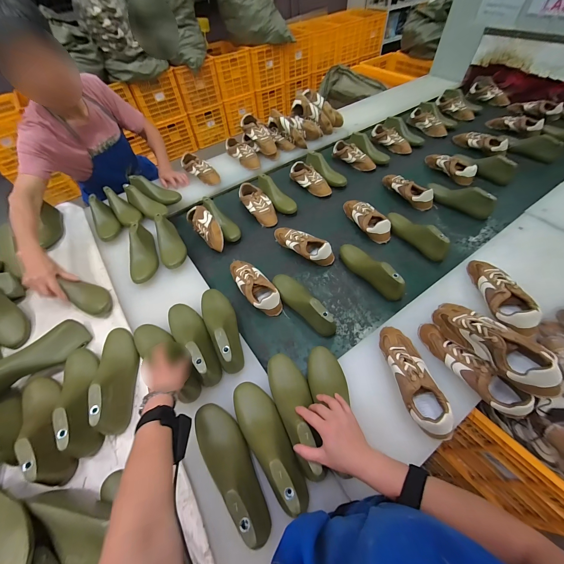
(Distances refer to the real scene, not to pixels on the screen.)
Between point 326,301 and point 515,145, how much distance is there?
117.7cm

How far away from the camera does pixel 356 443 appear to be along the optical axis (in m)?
0.400

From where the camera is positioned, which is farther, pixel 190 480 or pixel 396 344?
pixel 396 344

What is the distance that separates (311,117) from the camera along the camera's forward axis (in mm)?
1207

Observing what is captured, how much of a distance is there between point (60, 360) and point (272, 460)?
0.569 meters

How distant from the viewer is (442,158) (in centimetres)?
107.3

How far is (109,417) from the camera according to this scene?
0.510m

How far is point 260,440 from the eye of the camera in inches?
18.46

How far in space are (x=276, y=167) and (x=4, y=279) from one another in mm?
1062

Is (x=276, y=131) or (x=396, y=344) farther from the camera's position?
(x=276, y=131)

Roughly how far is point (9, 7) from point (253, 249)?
0.867 m

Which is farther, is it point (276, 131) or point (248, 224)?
point (276, 131)

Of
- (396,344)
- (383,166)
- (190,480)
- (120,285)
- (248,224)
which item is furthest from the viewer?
(383,166)

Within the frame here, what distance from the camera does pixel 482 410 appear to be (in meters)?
0.631

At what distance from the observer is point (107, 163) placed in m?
1.046

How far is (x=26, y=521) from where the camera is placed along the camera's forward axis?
1.266 feet

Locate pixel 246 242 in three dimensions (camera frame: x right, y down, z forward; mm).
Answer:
(-130, -142, 915)

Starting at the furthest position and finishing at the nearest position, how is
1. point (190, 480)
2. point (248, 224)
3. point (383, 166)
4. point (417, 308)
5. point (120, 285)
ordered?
point (383, 166), point (248, 224), point (120, 285), point (417, 308), point (190, 480)

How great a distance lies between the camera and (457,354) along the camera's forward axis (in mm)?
545

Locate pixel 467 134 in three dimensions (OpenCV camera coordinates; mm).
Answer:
(885, -706, 1199)

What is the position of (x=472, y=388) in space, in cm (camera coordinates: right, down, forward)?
(39.7, 22.2, 52.3)

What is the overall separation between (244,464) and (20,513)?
0.350m

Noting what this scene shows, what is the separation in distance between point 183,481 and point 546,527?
958mm
